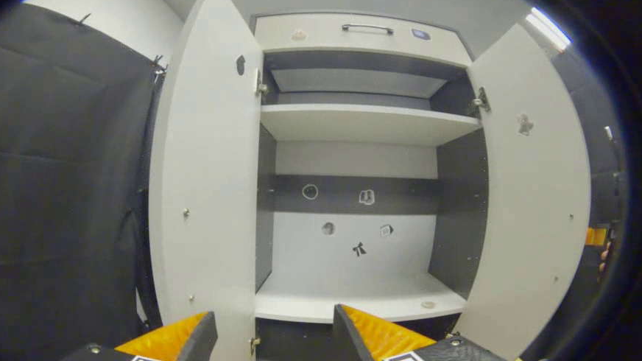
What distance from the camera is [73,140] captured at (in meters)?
0.494

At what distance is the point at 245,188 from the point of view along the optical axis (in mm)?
357

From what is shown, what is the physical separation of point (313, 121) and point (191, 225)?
0.398m

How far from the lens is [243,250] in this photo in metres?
0.343

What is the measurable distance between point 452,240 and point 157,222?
0.648 m

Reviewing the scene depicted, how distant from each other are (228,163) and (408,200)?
563mm

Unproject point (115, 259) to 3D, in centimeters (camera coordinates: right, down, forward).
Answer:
(-81.7, 36.7, 63.4)

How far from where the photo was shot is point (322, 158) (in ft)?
2.291

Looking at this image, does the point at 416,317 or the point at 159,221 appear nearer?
the point at 159,221

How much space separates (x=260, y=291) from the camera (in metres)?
0.502

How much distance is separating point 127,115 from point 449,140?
1297mm

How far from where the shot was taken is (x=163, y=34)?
123.4 cm

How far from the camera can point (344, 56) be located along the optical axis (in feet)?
1.580

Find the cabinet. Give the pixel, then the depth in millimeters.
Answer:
(359, 124), 534 millimeters

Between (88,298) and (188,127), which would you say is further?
(88,298)

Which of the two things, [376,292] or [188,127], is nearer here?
[188,127]

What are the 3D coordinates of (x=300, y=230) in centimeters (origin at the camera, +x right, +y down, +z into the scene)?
(-5.7, 17.1, 68.6)

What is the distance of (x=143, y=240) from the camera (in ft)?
2.530
